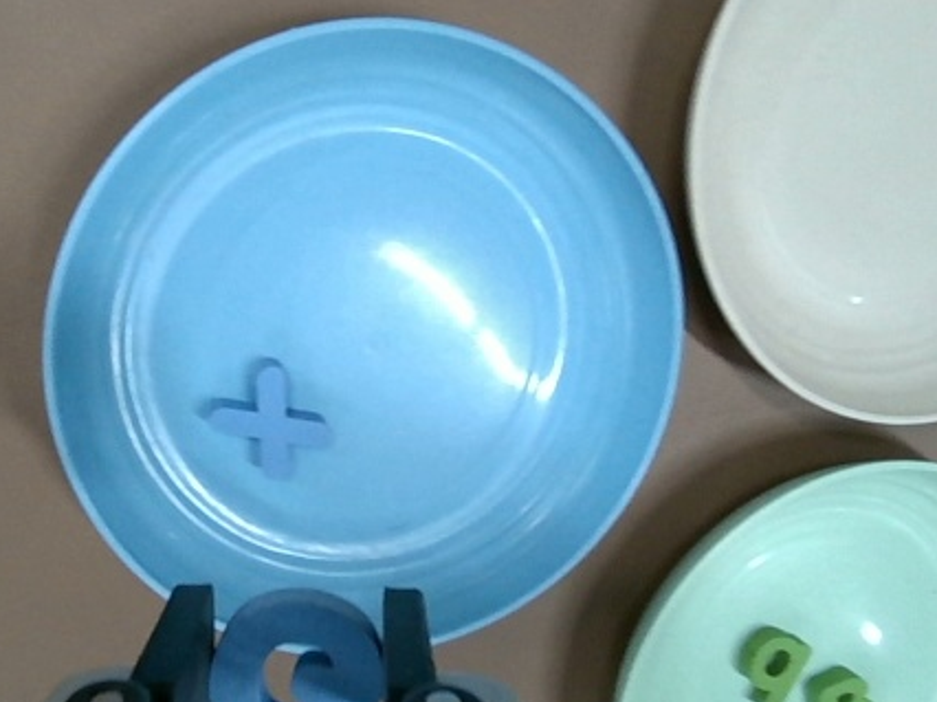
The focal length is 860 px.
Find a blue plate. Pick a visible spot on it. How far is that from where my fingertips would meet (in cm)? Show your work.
Where the fingertips would meet: at (296, 661), depth ≈ 16.4 cm
Blue plate: at (366, 320), depth ≈ 27.3 cm
Ahead = object depth - fingertip depth = 27.3 - 16.4 = 10.9 cm
Right of the fingertips ≈ 1.6 cm
Down from the fingertips ≈ -6.8 cm
Total distance = sqrt(ahead^2 + right^2 + down^2) = sqrt(10.9^2 + 1.6^2 + (-6.8)^2) = 12.9 cm
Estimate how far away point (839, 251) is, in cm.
30.4
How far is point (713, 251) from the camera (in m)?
0.28
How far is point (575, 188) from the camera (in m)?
0.27
